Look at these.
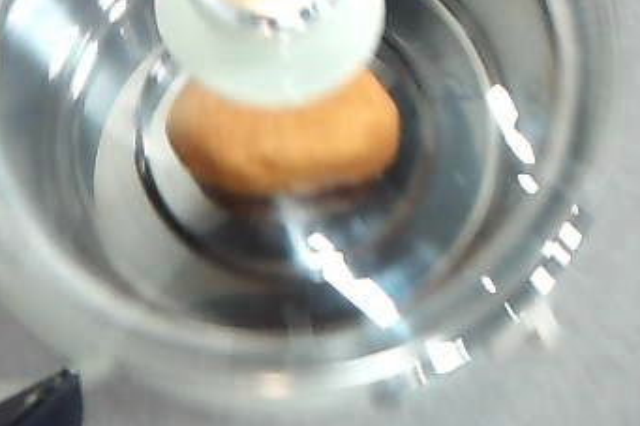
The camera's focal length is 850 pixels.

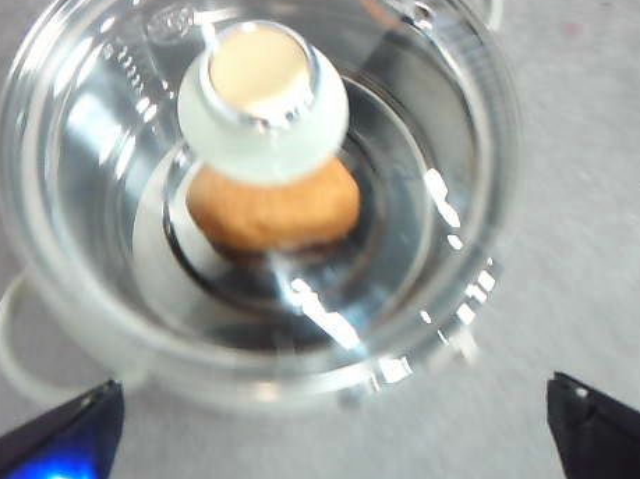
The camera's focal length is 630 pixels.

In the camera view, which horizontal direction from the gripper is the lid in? right
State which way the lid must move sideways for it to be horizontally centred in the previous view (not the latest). left
